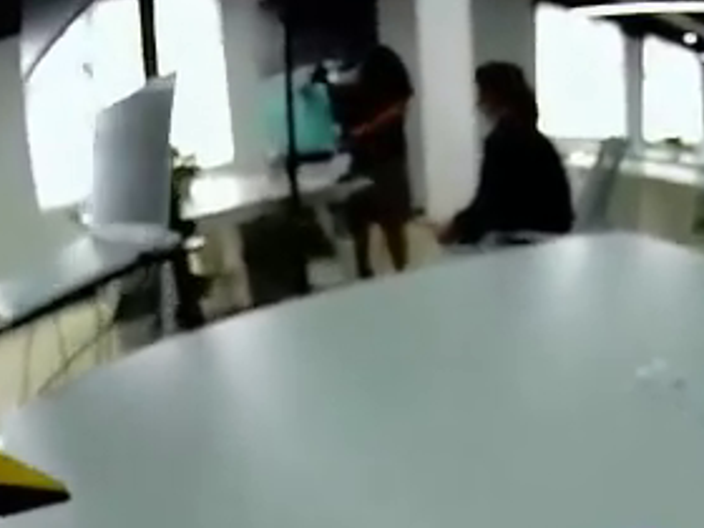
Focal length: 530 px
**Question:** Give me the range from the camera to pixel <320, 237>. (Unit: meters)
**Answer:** about 2.37 m

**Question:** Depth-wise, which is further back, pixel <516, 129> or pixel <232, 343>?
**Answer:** pixel <516, 129>

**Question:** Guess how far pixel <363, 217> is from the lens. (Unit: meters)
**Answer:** about 2.44 m

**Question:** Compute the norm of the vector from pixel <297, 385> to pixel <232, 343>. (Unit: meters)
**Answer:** about 0.16 m

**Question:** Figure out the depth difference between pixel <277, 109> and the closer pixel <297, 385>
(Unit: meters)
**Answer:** about 1.30 m

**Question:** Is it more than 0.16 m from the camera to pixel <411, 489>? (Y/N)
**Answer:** Y

